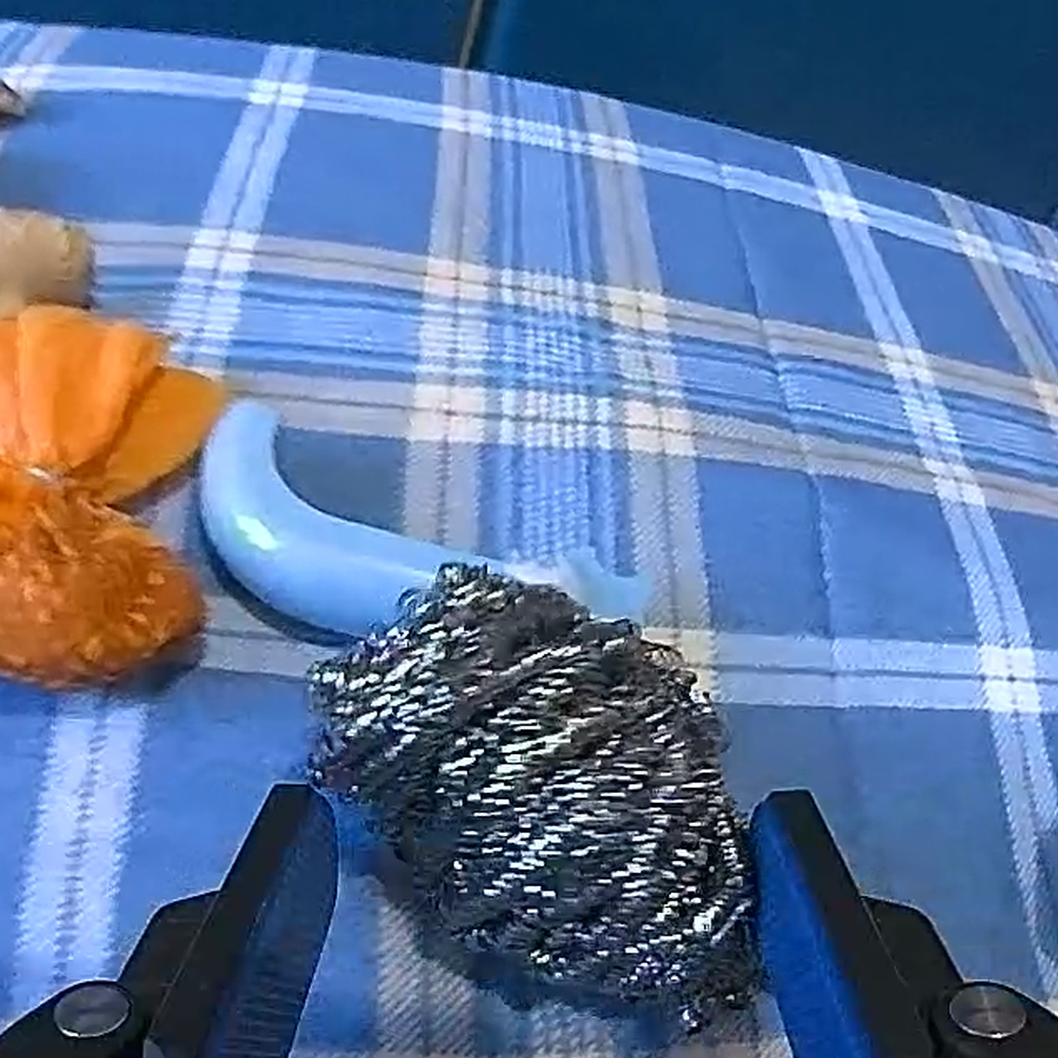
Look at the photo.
Relative to the light blue handle at [337, 574], is steering to the right a move toward or away from it? -> Away from.
If this photo were rotated a quarter turn clockwise, which part would the light blue handle at [337, 574] end up in, top or bottom? -> Top.
